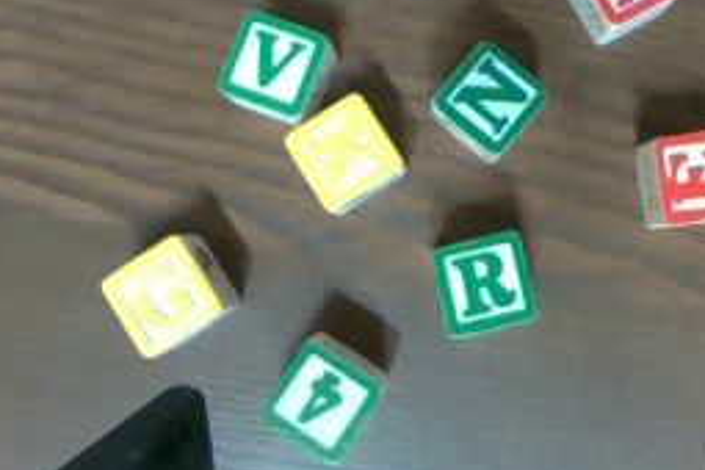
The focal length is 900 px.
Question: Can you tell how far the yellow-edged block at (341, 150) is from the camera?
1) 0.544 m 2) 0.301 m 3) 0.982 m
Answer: 2

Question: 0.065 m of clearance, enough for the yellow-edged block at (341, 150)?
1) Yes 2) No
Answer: 1

